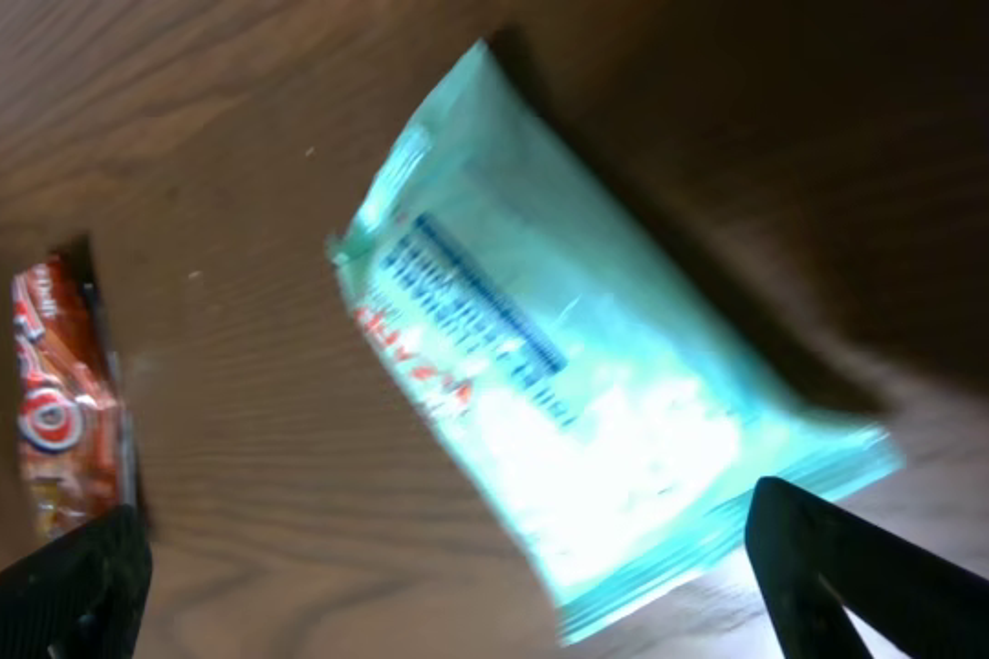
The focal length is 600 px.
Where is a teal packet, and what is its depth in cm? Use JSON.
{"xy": [614, 418], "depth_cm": 12.9}
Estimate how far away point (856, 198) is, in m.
0.12
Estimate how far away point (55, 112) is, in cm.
28.3
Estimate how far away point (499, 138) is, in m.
0.14
